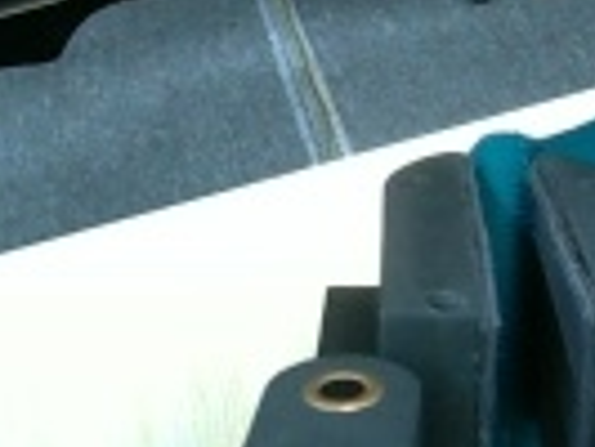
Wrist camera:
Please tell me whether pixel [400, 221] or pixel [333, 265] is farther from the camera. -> It would be pixel [333, 265].
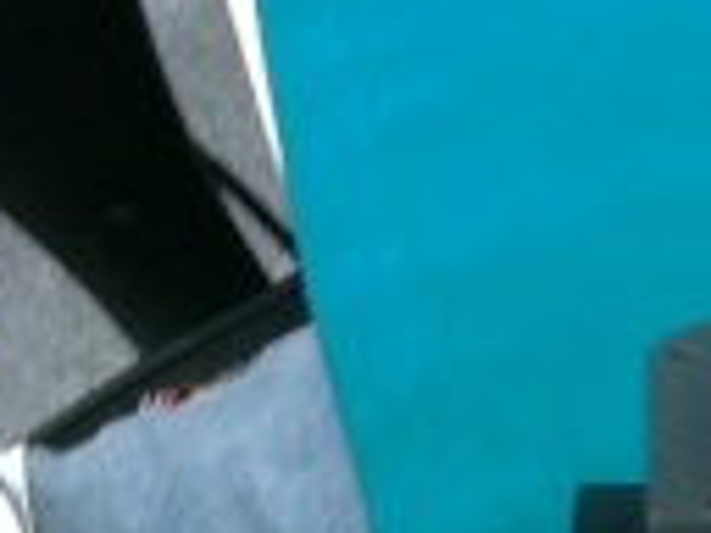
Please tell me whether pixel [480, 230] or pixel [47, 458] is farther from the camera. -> It would be pixel [47, 458].
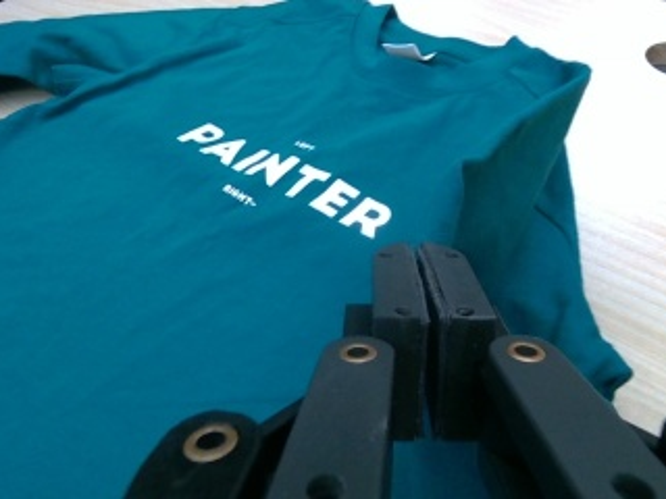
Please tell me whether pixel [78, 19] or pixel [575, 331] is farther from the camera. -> It would be pixel [78, 19].
